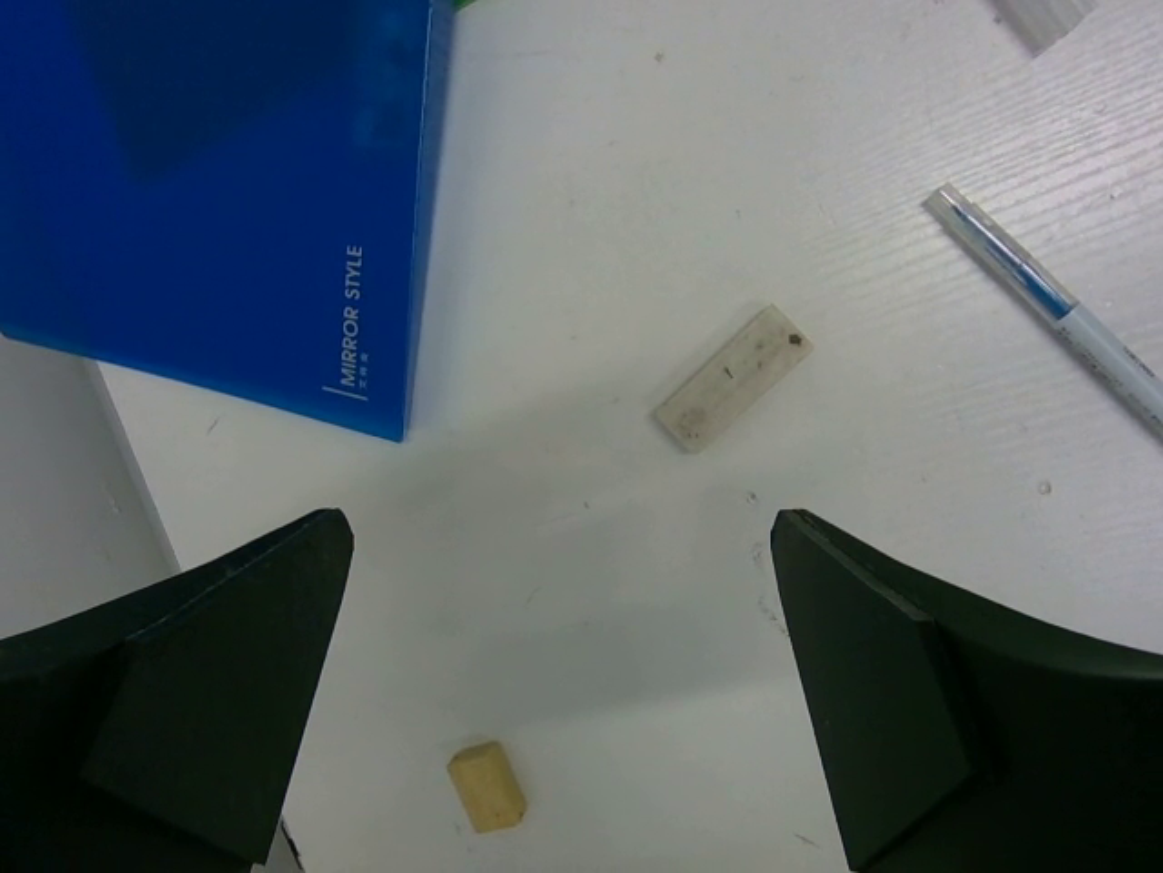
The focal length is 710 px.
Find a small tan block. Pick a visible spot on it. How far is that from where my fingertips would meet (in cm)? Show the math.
Where the fingertips would meet: pixel (558, 524), depth ≈ 14.9 cm
Small tan block: pixel (491, 792), depth ≈ 29.0 cm
Forward = object depth - fingertip depth = 29.0 - 14.9 = 14.1 cm
Right of the fingertips ≈ -3.3 cm
Down from the fingertips ≈ 12.6 cm
Distance = sqrt(forward^2 + right^2 + down^2) = sqrt(14.1^2 + (-3.3)^2 + 12.6^2) = 19.2 cm
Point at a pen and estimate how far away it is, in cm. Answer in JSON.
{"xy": [1087, 337], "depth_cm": 21.2}
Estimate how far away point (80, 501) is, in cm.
39.4
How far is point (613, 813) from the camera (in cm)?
29.0
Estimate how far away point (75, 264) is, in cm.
31.5
